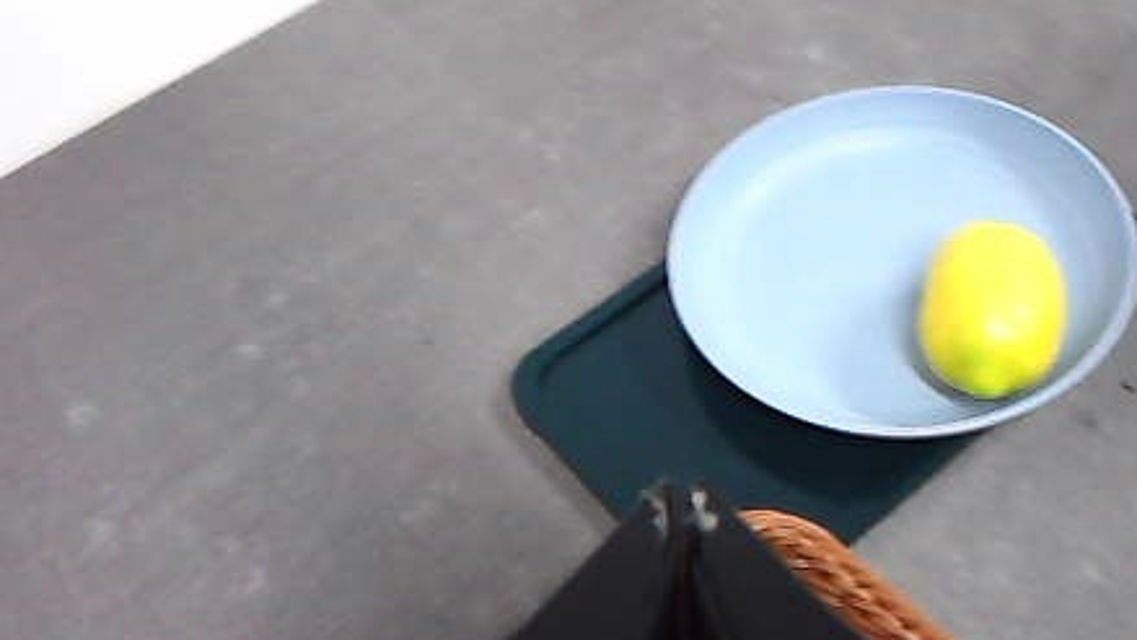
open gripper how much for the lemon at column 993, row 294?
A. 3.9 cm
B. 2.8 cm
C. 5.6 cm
C
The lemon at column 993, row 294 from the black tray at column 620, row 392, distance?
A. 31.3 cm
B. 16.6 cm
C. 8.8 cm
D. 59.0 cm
B
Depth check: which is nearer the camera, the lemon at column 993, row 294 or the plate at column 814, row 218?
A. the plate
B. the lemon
B
